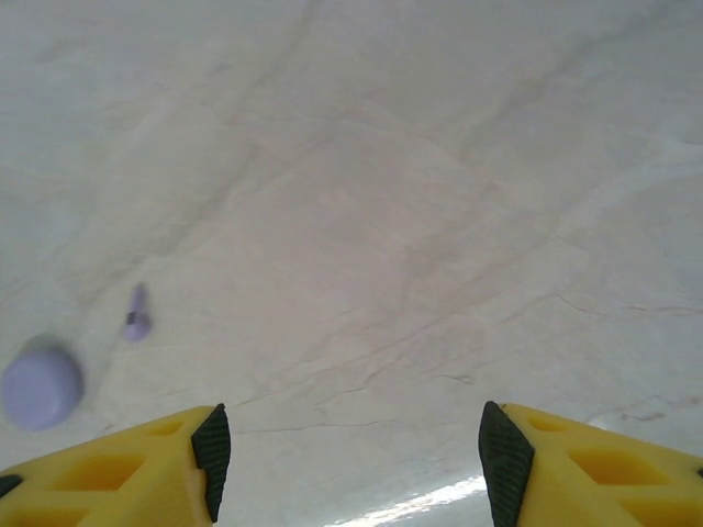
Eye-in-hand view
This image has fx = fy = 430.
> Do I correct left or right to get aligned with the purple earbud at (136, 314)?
left
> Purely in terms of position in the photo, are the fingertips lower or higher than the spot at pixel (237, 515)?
higher
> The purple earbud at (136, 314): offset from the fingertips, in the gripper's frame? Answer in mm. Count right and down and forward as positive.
[-128, 68, 150]
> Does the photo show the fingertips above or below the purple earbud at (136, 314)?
below
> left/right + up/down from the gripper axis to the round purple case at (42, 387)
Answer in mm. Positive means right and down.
[-189, 111]
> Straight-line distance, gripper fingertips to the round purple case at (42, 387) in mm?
256
